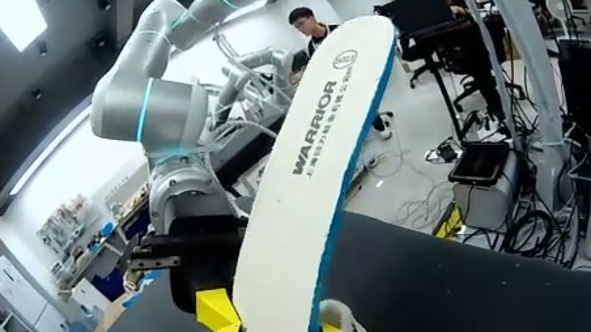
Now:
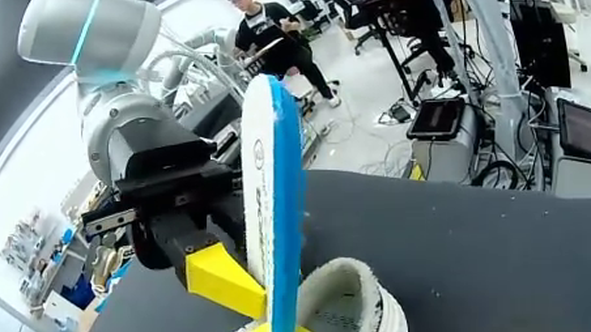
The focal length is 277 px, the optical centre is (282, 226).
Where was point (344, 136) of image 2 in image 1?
[391, 170]
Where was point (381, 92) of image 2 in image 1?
[431, 128]
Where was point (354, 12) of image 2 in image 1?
[411, 44]
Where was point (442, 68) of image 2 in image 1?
[492, 109]
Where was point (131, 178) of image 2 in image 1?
moved
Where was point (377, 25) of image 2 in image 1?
[431, 59]
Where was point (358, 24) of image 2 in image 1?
[414, 56]
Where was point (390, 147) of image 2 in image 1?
[434, 186]
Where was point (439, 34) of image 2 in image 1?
[491, 73]
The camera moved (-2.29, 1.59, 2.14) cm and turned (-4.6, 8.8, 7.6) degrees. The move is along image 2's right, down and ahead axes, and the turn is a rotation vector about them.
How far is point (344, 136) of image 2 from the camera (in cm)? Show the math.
Match in image 1: (391, 170)
Lens distortion: too large to triangulate
Depth: about 185.5 cm
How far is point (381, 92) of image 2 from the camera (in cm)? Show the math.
Match in image 1: (431, 128)
Lens distortion: too large to triangulate
Depth: about 195.4 cm
